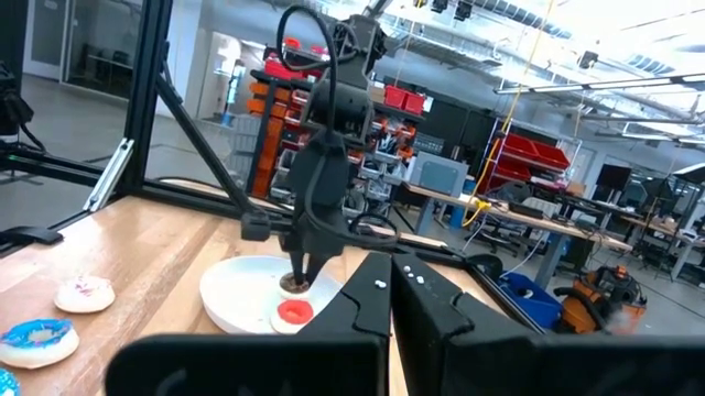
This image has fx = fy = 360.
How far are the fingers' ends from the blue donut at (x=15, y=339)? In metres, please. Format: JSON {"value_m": 0.335}
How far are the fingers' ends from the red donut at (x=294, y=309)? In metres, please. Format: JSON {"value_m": 0.336}
